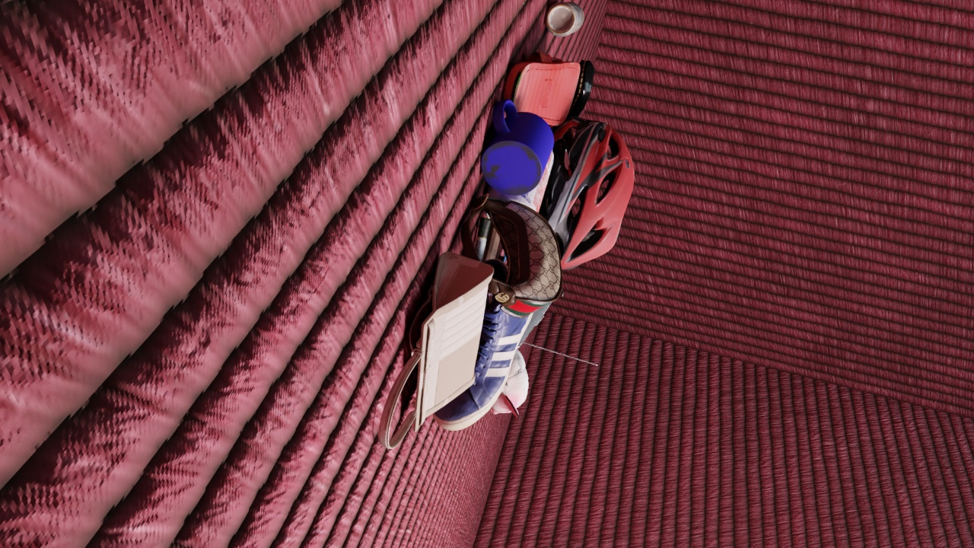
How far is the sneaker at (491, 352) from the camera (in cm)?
93.7
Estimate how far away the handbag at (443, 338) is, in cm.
74.7
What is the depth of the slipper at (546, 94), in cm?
102.5
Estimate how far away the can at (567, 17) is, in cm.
119.0
